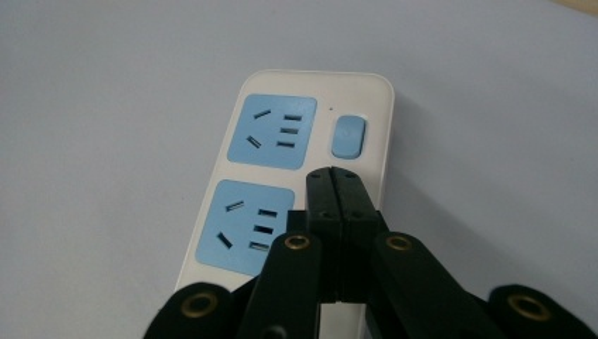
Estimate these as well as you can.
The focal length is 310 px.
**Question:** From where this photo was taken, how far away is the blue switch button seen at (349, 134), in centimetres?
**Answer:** Approximately 12.1cm.

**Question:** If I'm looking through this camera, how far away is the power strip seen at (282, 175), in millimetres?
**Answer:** Depth: 119mm.

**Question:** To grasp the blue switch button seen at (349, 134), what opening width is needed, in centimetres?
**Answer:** Somewhere near 1.1cm.

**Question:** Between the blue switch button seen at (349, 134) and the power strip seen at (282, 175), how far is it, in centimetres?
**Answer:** Around 3.1cm, point to point.

